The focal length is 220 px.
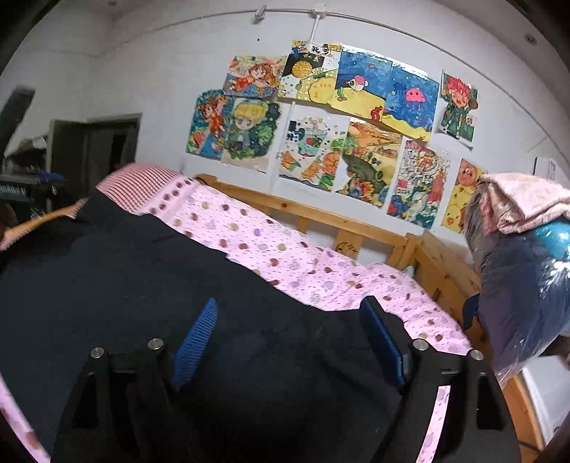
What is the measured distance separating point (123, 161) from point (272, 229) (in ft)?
4.655

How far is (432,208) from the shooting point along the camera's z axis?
88.0cm

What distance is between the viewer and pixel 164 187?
0.463 metres

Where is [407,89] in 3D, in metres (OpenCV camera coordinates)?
(0.555, -0.656, 0.750)

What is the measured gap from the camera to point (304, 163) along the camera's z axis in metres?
0.971

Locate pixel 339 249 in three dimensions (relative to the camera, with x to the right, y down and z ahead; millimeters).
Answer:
(245, 82, 981)

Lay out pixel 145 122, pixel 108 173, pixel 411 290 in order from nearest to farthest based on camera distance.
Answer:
pixel 411 290
pixel 145 122
pixel 108 173

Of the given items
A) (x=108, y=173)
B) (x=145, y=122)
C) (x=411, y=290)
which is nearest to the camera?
(x=411, y=290)

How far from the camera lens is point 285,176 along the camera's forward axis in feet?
3.297

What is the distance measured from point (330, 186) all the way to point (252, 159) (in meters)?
0.387

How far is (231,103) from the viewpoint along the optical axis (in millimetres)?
956

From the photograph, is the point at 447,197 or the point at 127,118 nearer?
the point at 447,197

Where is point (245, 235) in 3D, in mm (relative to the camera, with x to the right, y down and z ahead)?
(-84, 8, 471)

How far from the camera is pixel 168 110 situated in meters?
1.040

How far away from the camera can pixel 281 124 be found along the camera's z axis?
0.941 metres

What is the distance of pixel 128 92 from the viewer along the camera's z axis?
106.1cm

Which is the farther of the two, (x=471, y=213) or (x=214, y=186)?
(x=214, y=186)

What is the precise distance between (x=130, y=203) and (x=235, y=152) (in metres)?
0.711

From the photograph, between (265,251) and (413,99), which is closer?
(265,251)

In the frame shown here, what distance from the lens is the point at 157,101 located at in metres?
1.038

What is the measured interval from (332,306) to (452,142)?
972 mm

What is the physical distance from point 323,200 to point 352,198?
13.5 centimetres

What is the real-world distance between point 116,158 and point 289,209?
1.434 metres
